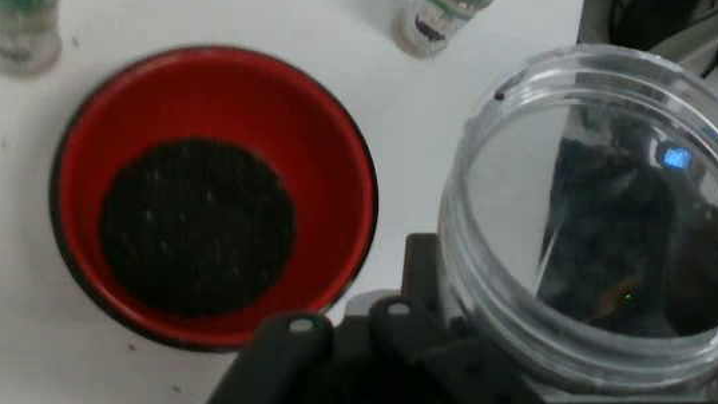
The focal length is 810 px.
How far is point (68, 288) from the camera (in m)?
0.414
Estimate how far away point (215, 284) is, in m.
0.417
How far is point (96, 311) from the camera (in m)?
0.417
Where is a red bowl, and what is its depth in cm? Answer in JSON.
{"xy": [210, 193], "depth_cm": 43.5}
